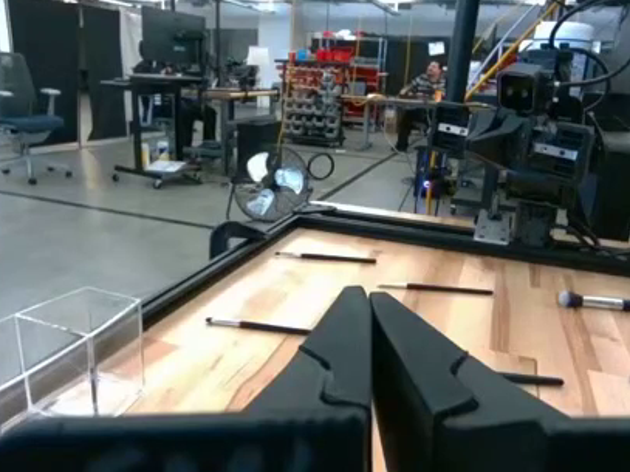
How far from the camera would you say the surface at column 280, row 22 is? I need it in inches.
roughly 170.0 in
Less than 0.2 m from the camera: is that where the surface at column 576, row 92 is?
no
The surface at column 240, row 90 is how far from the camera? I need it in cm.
roughly 363.9 cm
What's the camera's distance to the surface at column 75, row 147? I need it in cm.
roughly 406.1 cm
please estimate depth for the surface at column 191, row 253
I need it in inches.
roughly 95.1 in
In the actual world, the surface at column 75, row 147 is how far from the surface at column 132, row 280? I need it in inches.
roughly 95.0 in
